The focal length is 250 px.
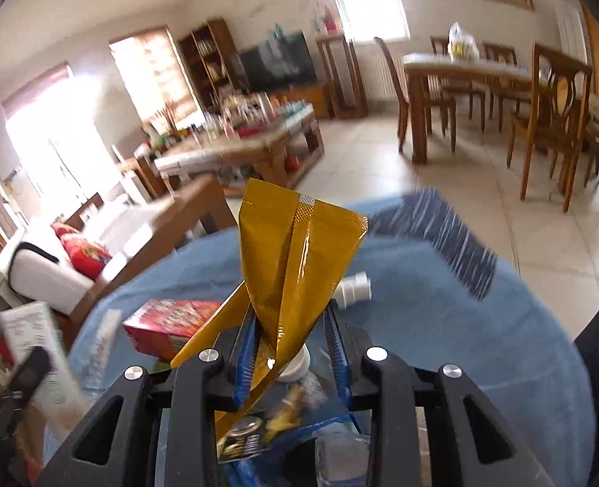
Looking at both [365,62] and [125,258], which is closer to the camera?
[125,258]

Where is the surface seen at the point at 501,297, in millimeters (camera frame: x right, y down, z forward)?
(156, 41, 146)

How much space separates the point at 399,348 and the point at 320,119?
310.5 cm

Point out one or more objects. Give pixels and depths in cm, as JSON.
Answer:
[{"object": "yellow wrapper", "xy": [291, 267], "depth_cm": 10.6}]

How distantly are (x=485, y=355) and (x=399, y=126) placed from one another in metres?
2.31

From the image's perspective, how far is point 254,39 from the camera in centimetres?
270.4

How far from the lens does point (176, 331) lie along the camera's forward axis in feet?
0.55

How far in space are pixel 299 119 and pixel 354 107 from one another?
141.6 cm

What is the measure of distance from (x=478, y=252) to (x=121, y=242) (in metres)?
1.65

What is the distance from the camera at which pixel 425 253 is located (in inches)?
7.87

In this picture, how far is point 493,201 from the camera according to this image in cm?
115.5

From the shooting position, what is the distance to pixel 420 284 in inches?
7.16

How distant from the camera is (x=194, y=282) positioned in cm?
26.0

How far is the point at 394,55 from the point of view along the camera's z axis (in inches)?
86.58

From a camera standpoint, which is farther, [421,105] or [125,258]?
[421,105]

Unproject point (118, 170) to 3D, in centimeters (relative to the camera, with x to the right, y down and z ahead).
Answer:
(-232.2, -94.8, 254.6)

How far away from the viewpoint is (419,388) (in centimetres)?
6.4

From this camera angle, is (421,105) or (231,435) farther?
(421,105)
